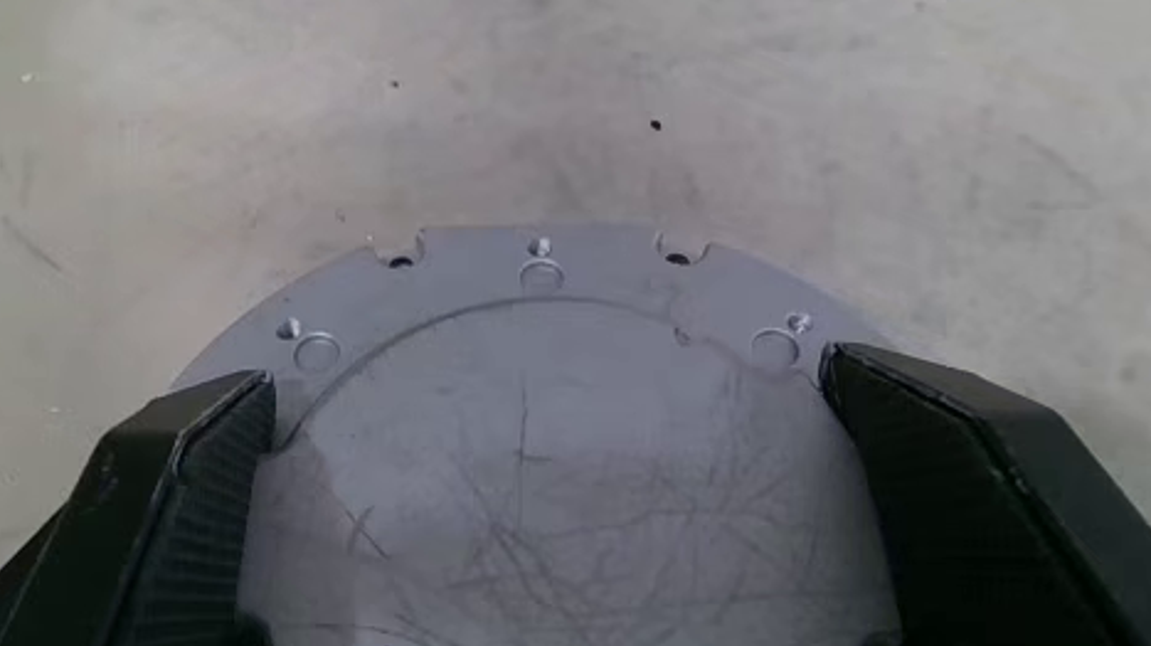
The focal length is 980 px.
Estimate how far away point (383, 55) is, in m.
0.172
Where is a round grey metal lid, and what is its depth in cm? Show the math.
Location: (563, 588)
Edge pixels: (241, 585), (875, 535)
Size in pixels = sqrt((875 - 241)^2 + (585 - 535)^2) = 636 px
Physical size: about 5.9 cm
Depth = focal length * physical size / size in pixels = 980 * 5.9 / 636 = 9.1 cm
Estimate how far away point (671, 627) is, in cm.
8.4
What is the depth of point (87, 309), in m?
0.142
